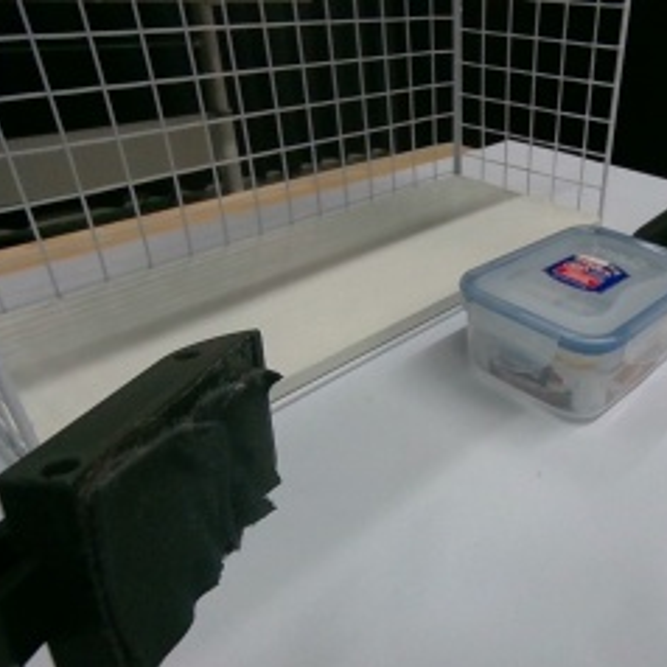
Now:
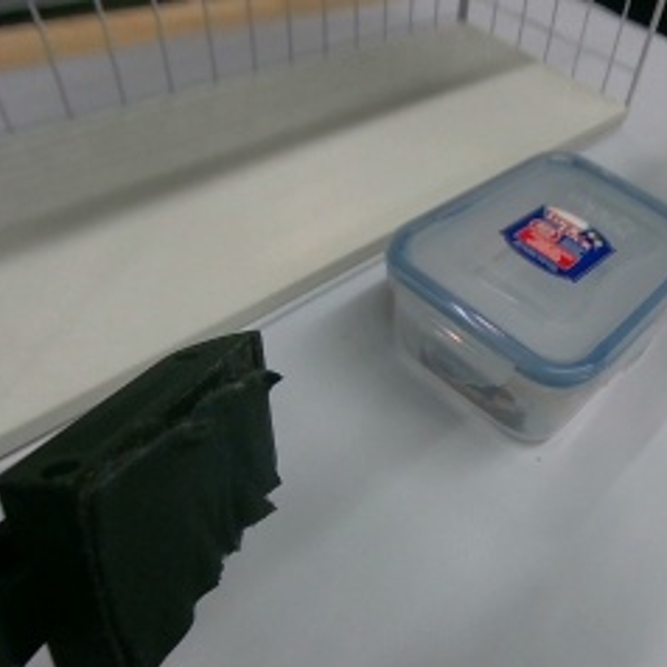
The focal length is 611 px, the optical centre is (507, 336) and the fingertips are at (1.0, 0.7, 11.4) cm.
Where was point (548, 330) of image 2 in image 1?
[582, 319]
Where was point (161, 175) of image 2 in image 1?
[220, 296]
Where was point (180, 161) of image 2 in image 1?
[236, 286]
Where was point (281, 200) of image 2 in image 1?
[319, 302]
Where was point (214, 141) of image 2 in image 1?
[262, 271]
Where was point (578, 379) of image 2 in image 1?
[607, 348]
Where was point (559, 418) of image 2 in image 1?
[601, 399]
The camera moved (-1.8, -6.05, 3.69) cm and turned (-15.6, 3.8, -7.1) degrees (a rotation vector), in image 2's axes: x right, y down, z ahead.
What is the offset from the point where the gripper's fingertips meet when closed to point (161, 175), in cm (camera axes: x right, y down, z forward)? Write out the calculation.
Same point in image 1: (220, 296)
Lens distortion: small
Corrected for the turn = (220, 296) rotated by (15.6, -3.8, 7.1) degrees = (166, 74)
Disparity in y = 74 − 175 = -101 px
Pixels from centre = 74 − 336 = -262 px
Depth = (focal length × move down − pixels from centre × move ahead) ÷ disparity = (611 × (-6.05) − (-262) × 3.69) ÷ (-101) = (-3696.55 − (-966.78)) ÷ (-101) = -2729.77 ÷ (-101) = 27.0 cm
Right of the camera ≈ -15.5 cm
Down from the camera ≈ -7.2 cm
Offset = (right, down, depth) − fingertips = (-15.5, -7.2, 27.0) − (1.0, 0.7, 11.4) = (-16.5, -7.9, 15.6) cm
Between the fingers? no
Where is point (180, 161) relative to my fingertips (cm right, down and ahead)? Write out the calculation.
Same point in image 1: (236, 286)
Lens distortion: small
Corrected for the turn = (236, 286) rotated by (15.6, -3.8, 7.1) degrees = (184, 65)
Disparity in y = 65 − 161 = -96 px
Pixels from centre = 65 − 336 = -271 px
Depth = (focal length × move down − pixels from centre × move ahead) ÷ disparity = (611 × (-6.05) − (-271) × 3.69) ÷ (-96) = (-3696.55 − (-999.99)) ÷ (-96) = -2696.56 ÷ (-96) = 28.1 cm
Right of the camera ≈ -15.2 cm
Down from the camera ≈ -8.2 cm
Offset = (right, down, depth) − fingertips = (-15.2, -8.2, 28.1) − (1.0, 0.7, 11.4) = (-16.2, -8.9, 16.7) cm
Between the fingers? no
